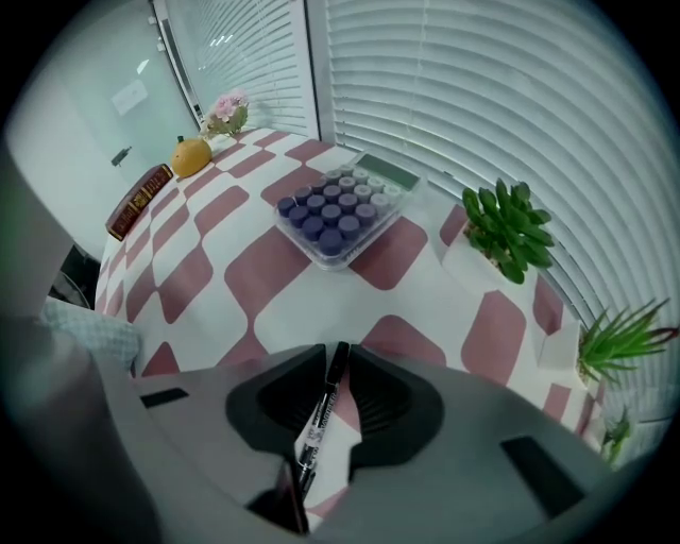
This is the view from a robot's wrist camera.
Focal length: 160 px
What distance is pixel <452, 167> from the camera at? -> That's 0.167 m.
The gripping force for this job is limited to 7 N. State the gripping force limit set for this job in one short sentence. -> The gripping force is limited to 7 N.
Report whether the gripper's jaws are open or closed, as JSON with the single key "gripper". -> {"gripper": "open"}
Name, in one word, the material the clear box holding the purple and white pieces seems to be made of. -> Plastic
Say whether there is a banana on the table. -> No, there isn't.
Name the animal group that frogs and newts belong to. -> Amphibians
